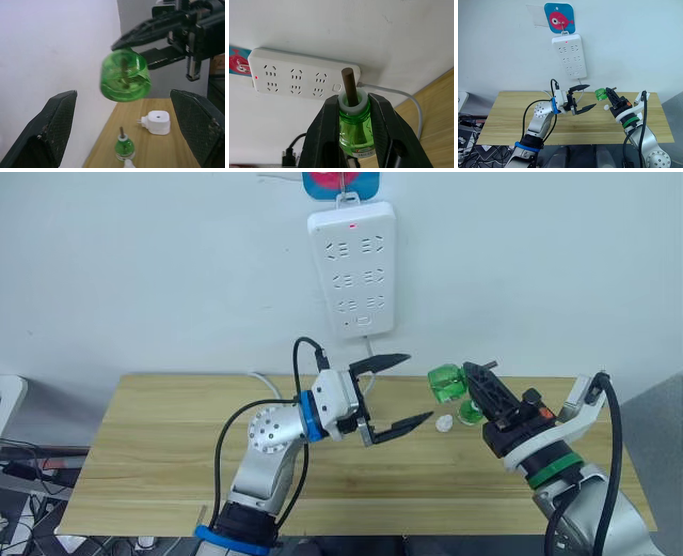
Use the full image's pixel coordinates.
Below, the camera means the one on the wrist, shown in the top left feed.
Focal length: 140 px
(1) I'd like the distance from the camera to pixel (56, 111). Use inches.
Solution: Roughly 2.7 inches from the viewpoint.
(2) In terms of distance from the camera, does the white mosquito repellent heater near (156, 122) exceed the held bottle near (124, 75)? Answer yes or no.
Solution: Yes
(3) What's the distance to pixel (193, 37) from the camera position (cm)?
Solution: Depth: 12.6 centimetres.
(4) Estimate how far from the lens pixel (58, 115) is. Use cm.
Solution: Approximately 7.0 centimetres.
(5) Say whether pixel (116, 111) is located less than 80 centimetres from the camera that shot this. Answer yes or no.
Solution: Yes
